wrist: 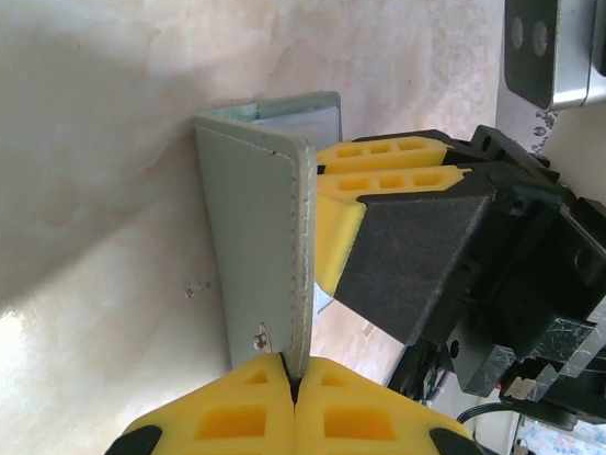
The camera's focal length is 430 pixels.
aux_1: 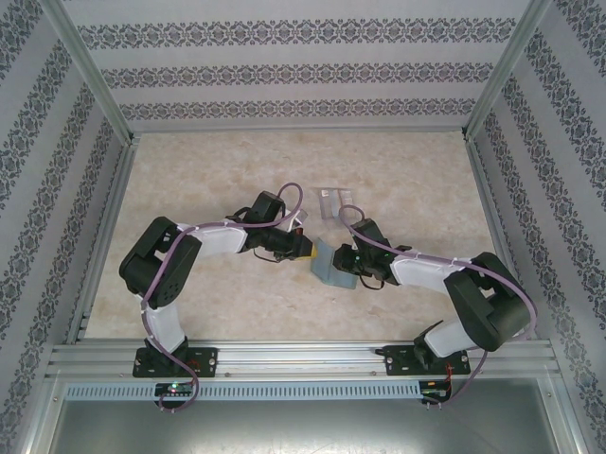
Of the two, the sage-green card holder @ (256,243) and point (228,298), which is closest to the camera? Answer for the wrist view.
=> sage-green card holder @ (256,243)
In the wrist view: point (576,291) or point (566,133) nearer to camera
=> point (576,291)
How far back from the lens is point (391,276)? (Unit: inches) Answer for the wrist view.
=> 5
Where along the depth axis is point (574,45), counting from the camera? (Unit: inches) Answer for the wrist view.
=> 4
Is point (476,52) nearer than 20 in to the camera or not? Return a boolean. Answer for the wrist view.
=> True
